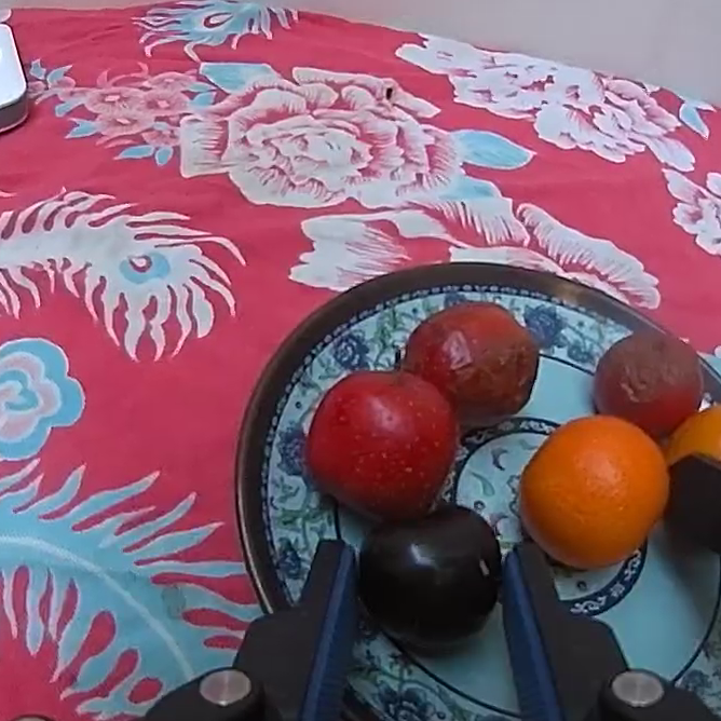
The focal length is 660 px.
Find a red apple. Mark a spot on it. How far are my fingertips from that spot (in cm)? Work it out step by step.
Where the fingertips would meet: pixel (421, 565), depth ≈ 13.1 cm
Red apple: pixel (383, 436), depth ≈ 12.7 cm
Forward = object depth - fingertip depth = 12.7 - 13.1 = -0.4 cm
Right of the fingertips ≈ -0.7 cm
Down from the fingertips ≈ -2.7 cm
Total distance = sqrt(forward^2 + right^2 + down^2) = sqrt((-0.4)^2 + (-0.7)^2 + (-2.7)^2) = 2.8 cm
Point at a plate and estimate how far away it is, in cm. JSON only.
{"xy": [689, 616], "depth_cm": 14.8}
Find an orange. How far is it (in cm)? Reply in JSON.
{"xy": [593, 490], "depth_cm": 13.0}
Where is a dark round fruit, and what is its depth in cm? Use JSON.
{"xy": [431, 572], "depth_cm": 11.8}
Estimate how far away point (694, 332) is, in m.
0.227
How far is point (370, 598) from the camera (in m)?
0.122
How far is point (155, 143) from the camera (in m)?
0.217
